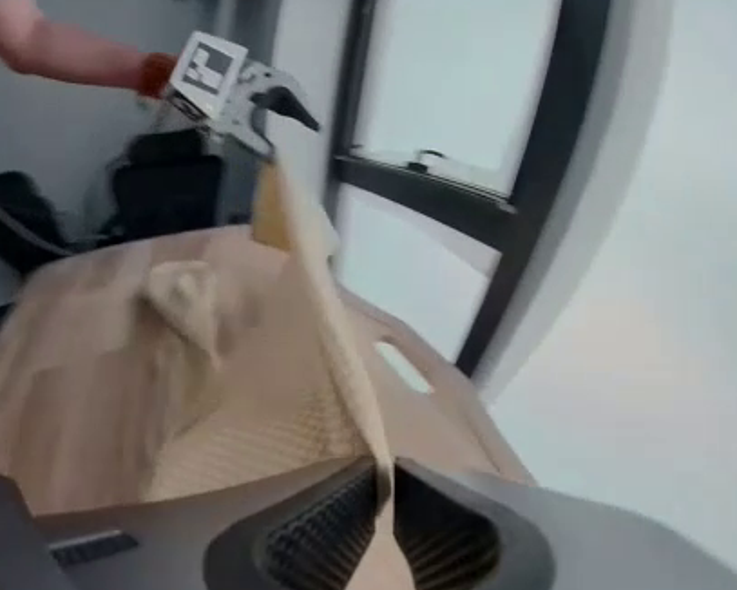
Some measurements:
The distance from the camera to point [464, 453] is 10 in.
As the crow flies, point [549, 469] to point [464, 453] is 21 in.
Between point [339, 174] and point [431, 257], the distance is 24 in.
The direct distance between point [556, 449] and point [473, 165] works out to 30 in.
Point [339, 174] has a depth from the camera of 45 in.
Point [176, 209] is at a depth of 43 in.
